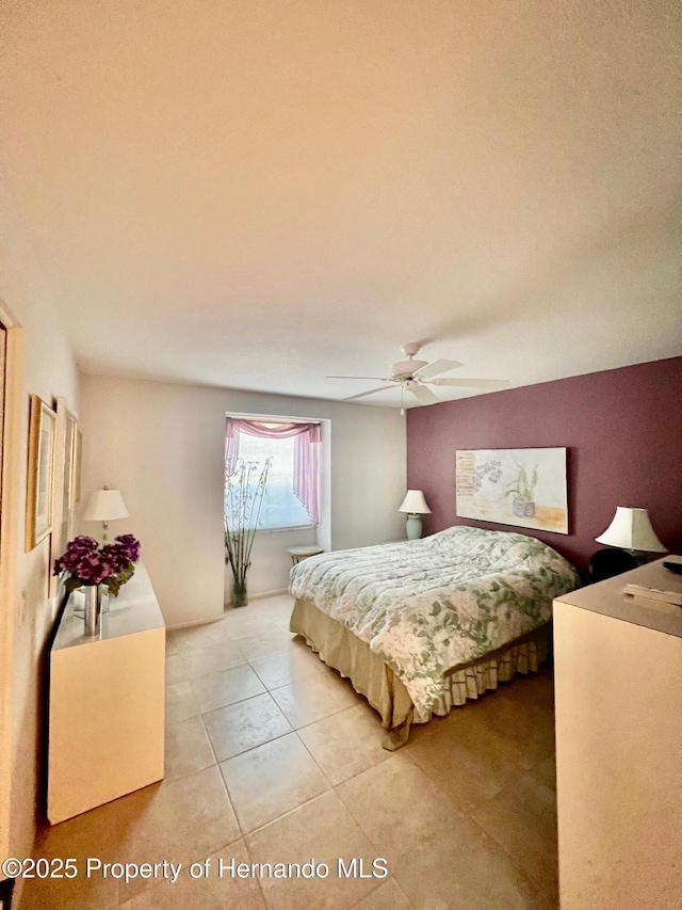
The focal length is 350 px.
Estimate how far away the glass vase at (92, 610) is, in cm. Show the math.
Edge pixels: (92, 585), (92, 637)
Physical size: about 26.4 cm
Apparent size = 637 - 585 = 52 px
Depth = focal length * physical size / apparent size = 350 * 26.4 / 52 = 177.7 cm
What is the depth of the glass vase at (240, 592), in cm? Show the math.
Edge pixels: (238, 580), (239, 608)
Physical size: about 32.1 cm
Apparent size = sqrt((239 - 238)^2 + (608 - 580)^2) = 28 px
Depth = focal length * physical size / apparent size = 350 * 32.1 / 28 = 401.2 cm
